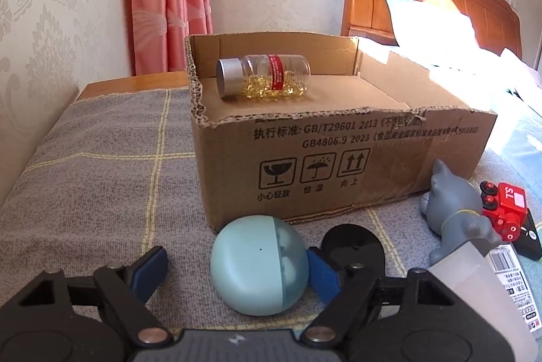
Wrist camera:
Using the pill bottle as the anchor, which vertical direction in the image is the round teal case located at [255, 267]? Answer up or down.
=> Down.
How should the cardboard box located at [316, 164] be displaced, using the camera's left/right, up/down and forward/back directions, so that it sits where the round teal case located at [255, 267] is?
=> Left by 35mm, down by 50mm, back by 22mm.
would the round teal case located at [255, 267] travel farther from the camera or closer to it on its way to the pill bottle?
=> Farther.
